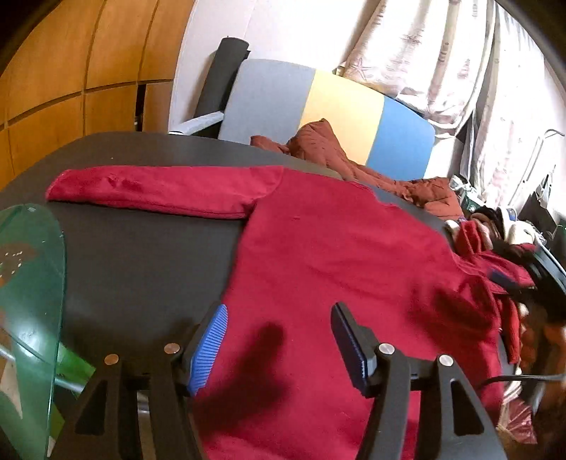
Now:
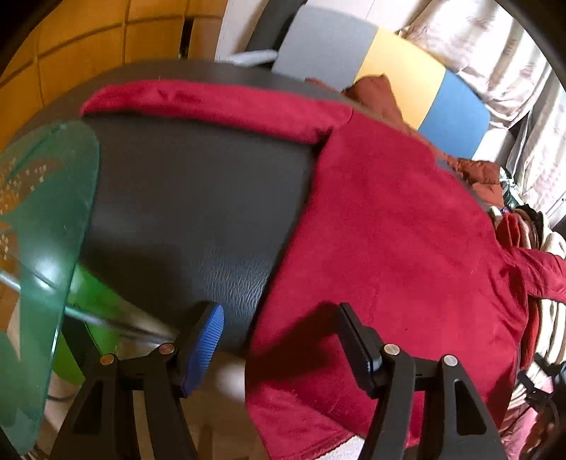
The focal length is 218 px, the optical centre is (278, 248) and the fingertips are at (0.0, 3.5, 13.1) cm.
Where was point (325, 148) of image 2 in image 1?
[250, 222]
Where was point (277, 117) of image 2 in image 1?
[209, 196]
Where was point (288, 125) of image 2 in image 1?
[218, 204]
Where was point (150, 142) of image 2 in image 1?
[106, 234]
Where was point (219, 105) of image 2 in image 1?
[159, 191]
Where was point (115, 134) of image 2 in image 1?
[75, 225]
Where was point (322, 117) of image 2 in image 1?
[253, 186]
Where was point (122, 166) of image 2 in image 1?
[84, 258]
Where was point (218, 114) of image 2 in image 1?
[157, 202]
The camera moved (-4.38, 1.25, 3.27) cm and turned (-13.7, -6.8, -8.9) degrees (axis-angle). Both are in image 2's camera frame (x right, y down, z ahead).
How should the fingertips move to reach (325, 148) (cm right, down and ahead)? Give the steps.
Same point in image 1: (250, 222)
Lens distortion: too large to triangulate
Depth ≈ 21.6 cm
Right of the camera ≈ 5.2 cm
Down from the camera ≈ -10.9 cm
Offset = (right, down, depth) - fingertips = (5.2, -10.9, 21.6) - (0.0, 3.5, 13.1) = (5.2, -14.4, 8.5) cm
Would closing now pinch that exact spot? no
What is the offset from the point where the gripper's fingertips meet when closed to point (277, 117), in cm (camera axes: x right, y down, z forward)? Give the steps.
Same point in image 1: (209, 196)
Lens distortion: too large to triangulate
Depth ≈ 22.3 cm
Right of the camera ≈ -0.1 cm
Down from the camera ≈ -15.3 cm
Offset = (right, down, depth) - fingertips = (-0.1, -15.3, 22.3) - (0.0, 3.5, 13.1) = (-0.1, -18.8, 9.2) cm
Would closing now pinch that exact spot? no
